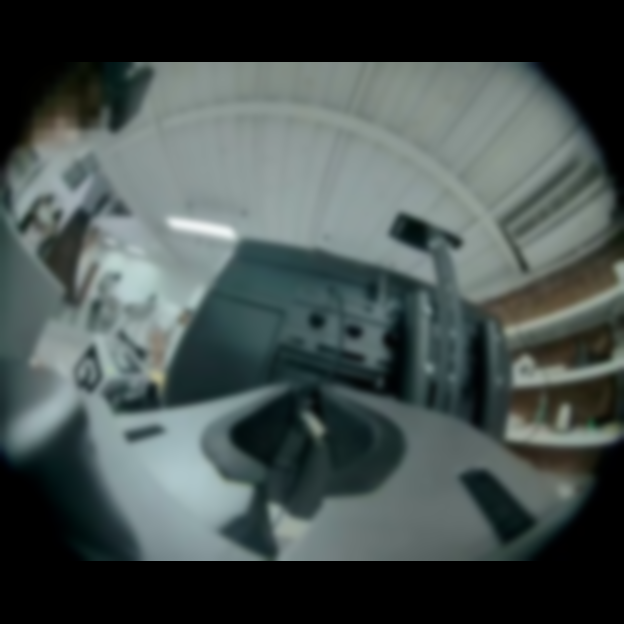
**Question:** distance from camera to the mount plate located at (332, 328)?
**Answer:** 24.7 cm

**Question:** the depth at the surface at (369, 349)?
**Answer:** 23.1 cm

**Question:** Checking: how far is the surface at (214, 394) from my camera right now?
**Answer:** 27.1 cm

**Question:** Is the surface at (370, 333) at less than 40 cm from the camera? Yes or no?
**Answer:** yes

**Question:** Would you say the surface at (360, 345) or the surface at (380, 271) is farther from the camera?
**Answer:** the surface at (380, 271)

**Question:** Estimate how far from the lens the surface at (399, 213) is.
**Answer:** 37.1 cm

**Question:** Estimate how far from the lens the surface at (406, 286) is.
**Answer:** 40.5 cm

